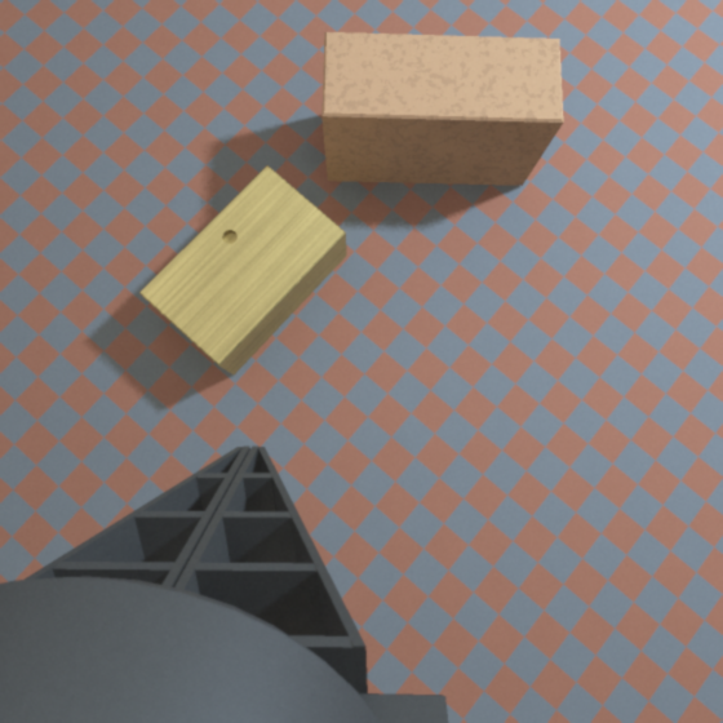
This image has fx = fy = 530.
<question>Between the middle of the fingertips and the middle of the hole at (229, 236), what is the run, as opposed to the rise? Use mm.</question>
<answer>83</answer>
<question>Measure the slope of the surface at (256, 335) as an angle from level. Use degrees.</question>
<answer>89</answer>
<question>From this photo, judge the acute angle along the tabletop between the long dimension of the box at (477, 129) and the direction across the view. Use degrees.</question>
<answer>1</answer>
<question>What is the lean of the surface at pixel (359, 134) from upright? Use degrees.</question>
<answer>0</answer>
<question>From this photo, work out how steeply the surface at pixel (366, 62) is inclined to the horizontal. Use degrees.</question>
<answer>0</answer>
